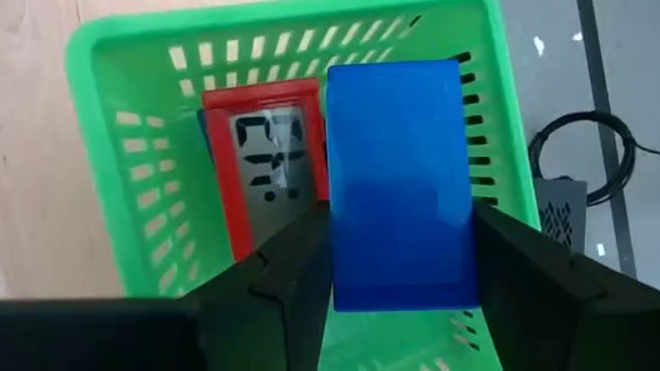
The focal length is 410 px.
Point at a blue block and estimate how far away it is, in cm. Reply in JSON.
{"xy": [400, 196], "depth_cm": 9.6}
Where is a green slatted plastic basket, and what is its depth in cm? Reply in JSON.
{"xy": [147, 58], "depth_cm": 10.2}
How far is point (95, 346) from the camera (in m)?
0.036
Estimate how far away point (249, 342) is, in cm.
4.7
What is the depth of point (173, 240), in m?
0.129
